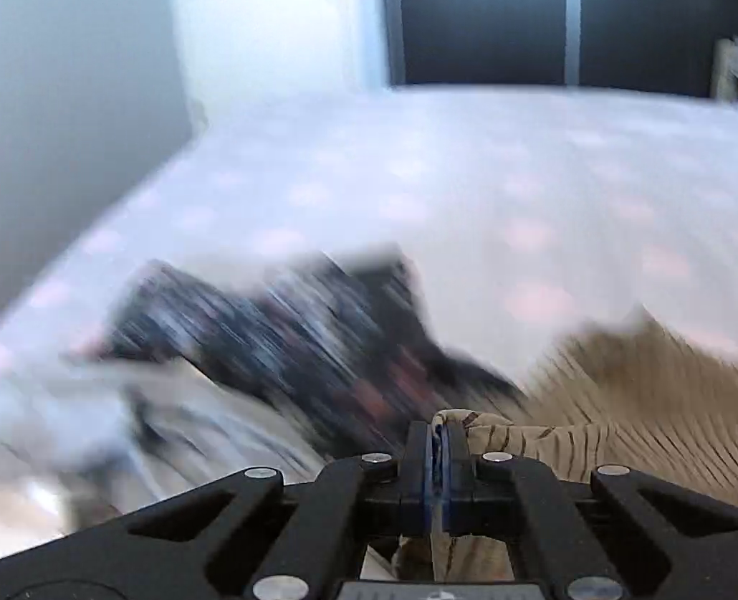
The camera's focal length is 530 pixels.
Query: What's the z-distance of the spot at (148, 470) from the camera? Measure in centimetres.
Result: 27.0 cm
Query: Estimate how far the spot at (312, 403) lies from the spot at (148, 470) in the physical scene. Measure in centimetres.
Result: 12.7 cm
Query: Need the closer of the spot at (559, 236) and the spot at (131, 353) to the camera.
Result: The spot at (131, 353)
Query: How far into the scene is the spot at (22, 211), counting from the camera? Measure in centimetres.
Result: 141.5 cm
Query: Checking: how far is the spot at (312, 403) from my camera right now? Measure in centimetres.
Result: 36.0 cm
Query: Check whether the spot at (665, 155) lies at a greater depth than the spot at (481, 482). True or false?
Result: True
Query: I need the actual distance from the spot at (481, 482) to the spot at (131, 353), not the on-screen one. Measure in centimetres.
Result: 34.6 cm
